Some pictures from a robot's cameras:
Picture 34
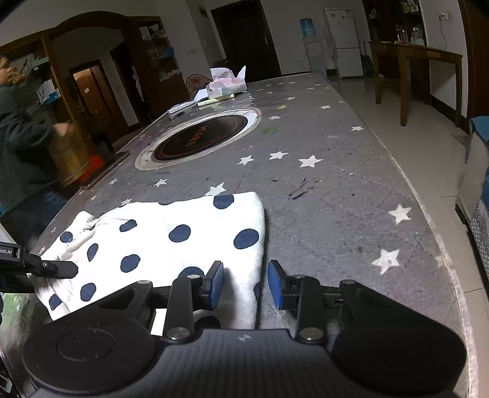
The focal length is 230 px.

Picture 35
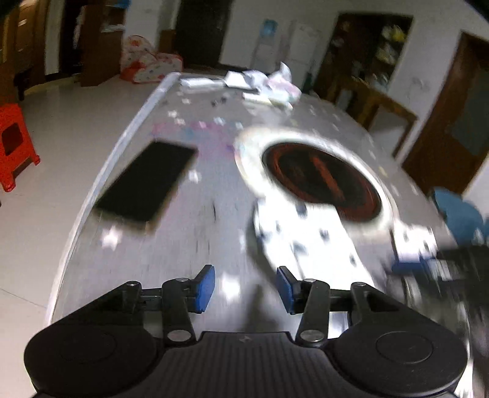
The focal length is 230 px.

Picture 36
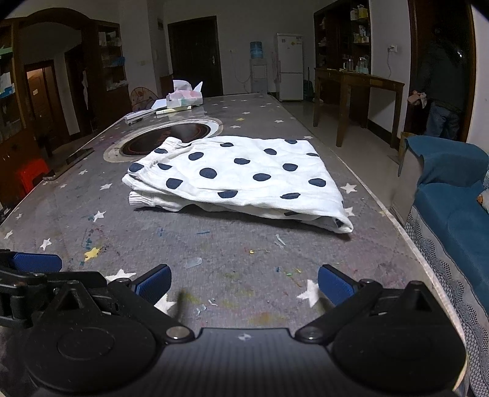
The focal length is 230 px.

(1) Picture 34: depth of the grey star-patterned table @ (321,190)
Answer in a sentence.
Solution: The grey star-patterned table @ (321,190) is at a depth of 22.8 centimetres.
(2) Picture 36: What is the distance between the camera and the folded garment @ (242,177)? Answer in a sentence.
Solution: Seen from the camera, the folded garment @ (242,177) lies at a depth of 25.8 centimetres.
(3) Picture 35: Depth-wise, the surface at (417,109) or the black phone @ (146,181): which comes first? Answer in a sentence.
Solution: Comparing how far the surface at (417,109) and the black phone @ (146,181) are from the camera, the nearer is the black phone @ (146,181).
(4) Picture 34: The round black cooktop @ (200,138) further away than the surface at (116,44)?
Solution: no
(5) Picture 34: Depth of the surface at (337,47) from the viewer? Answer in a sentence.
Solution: From where the picture was taken, the surface at (337,47) is about 307.4 centimetres away.
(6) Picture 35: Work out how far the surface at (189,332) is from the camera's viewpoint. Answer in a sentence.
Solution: The distance between the lens and the surface at (189,332) is 6.2 centimetres.
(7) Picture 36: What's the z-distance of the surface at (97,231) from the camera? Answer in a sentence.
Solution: The camera sees the surface at (97,231) at a depth of 23.8 centimetres.
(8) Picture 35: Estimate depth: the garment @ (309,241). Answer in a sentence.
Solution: From where the picture was taken, the garment @ (309,241) is about 23.0 centimetres away.
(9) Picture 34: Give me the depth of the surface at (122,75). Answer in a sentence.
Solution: Along the camera's viewing axis, the surface at (122,75) is 372.0 centimetres out.
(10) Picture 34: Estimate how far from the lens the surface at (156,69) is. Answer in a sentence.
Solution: Measured from the camera, the surface at (156,69) is 311.4 centimetres away.
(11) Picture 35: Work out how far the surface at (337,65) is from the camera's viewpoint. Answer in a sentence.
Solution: The distance between the lens and the surface at (337,65) is 336.0 centimetres.
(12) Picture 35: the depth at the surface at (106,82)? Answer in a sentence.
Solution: In camera coordinates, the surface at (106,82) has a depth of 244.2 centimetres.
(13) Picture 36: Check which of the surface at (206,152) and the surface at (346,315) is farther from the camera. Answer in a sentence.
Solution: Out of the surface at (206,152) and the surface at (346,315), the one further from the camera is the surface at (206,152).
